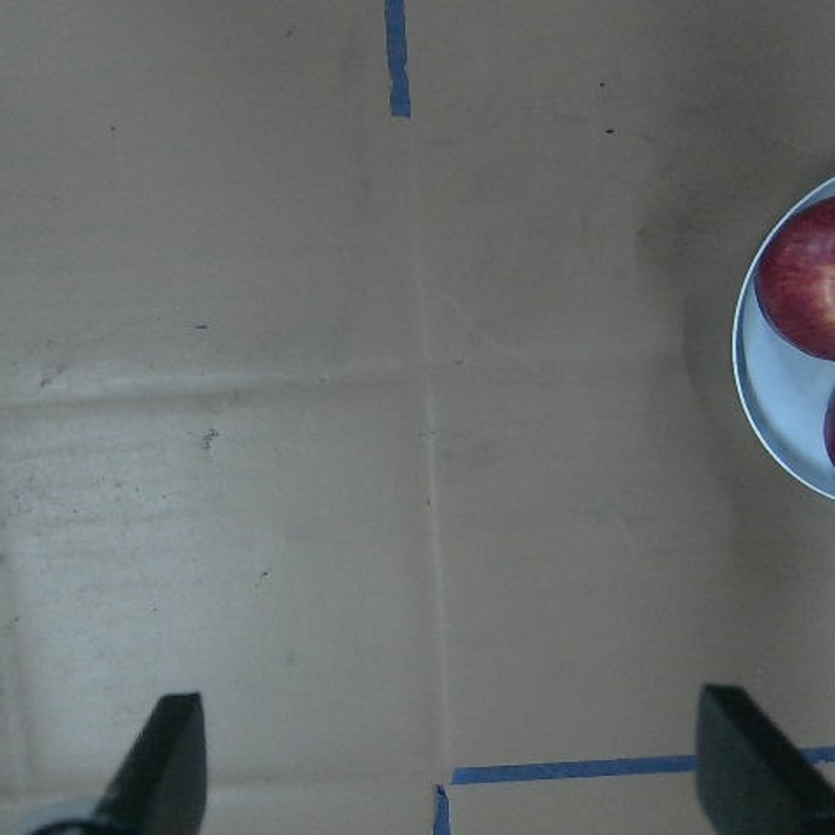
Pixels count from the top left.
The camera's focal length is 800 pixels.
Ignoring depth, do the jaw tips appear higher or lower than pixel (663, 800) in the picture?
Higher.
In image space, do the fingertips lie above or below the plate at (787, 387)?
Below.
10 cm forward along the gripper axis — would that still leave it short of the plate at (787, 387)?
Yes.
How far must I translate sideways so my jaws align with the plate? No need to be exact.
20 cm to the right.
